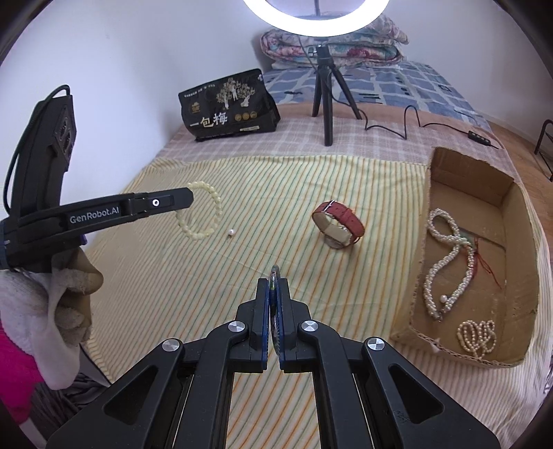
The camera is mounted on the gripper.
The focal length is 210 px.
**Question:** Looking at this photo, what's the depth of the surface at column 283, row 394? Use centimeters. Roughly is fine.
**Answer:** Estimated at 16 centimeters.

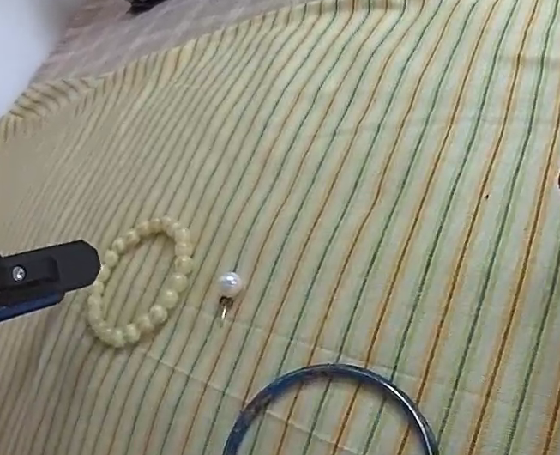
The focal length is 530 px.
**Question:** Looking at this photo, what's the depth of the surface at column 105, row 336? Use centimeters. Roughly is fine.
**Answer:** Estimated at 21 centimeters.

